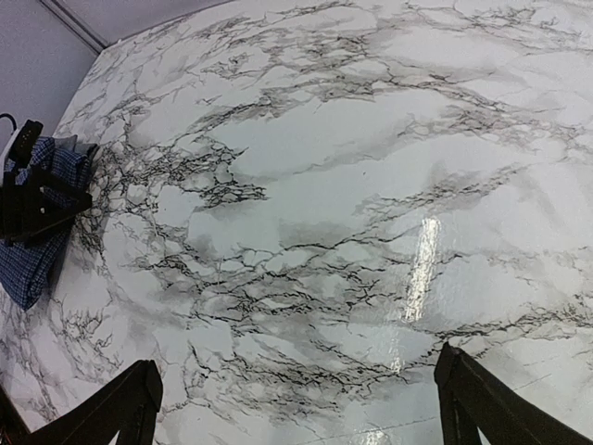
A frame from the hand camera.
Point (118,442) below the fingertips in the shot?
Yes.

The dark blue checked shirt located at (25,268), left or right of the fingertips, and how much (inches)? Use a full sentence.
The left-right offset of the dark blue checked shirt located at (25,268) with respect to the end effector is 13.6 in left.

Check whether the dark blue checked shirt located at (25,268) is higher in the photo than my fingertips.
Yes.

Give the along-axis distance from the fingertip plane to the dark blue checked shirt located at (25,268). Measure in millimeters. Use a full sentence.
Looking down the gripper's axis, the fingertips are behind the dark blue checked shirt located at (25,268) by 196 mm.

